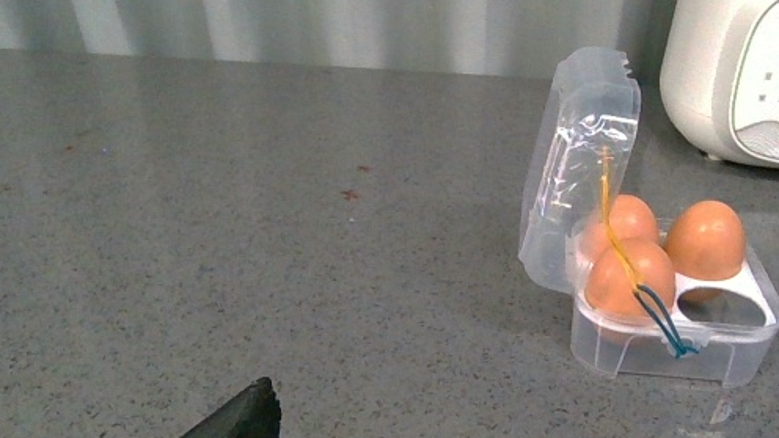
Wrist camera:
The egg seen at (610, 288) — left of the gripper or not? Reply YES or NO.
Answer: NO
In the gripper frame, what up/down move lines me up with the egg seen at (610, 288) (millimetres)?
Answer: 86 millimetres down.
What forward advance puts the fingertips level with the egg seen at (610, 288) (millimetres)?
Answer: Approximately 174 millimetres.
